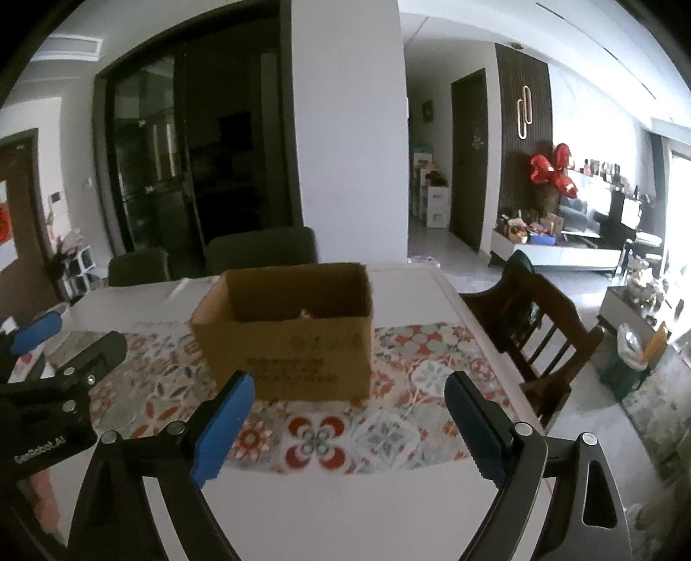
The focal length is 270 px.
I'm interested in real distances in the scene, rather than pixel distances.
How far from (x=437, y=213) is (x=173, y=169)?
3.156 meters

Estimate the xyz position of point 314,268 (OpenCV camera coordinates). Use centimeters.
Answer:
(-5.5, -4.5, 41.1)

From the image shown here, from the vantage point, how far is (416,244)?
3.022 meters

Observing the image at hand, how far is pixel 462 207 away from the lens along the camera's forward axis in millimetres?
2991

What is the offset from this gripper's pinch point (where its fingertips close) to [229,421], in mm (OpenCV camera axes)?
(-46, 10, -45)

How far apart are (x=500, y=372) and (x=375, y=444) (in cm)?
24.2

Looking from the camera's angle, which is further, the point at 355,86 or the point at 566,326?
the point at 355,86

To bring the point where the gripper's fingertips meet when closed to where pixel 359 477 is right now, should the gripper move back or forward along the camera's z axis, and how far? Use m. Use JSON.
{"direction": "forward", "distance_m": 0.134}

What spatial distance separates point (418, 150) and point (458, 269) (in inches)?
92.30

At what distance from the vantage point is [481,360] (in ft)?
1.358

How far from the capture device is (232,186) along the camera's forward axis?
1.473m

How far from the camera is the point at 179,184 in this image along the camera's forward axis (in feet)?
4.470

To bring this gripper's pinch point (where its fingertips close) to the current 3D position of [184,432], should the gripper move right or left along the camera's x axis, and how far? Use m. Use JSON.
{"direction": "left", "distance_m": 0.054}

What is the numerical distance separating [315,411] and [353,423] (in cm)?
5.9

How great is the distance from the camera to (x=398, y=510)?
0.221m

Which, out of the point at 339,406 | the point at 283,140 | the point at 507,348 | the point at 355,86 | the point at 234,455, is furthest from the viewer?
the point at 283,140

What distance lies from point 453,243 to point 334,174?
2.177 meters

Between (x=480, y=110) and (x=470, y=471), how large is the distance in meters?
3.130

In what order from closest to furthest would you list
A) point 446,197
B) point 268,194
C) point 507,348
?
point 507,348, point 268,194, point 446,197

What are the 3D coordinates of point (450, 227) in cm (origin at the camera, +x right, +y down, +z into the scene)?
(139.6, -97.0, 341.7)

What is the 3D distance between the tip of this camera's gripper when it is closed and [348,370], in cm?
20.6

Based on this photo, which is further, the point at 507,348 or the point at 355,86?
the point at 355,86

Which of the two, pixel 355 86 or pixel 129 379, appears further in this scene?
pixel 355 86

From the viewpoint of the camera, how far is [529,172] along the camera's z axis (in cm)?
193.1

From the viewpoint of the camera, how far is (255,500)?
0.231 meters

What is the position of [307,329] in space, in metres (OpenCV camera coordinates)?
(-0.047, 0.036, 0.293)

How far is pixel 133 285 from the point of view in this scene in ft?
2.519
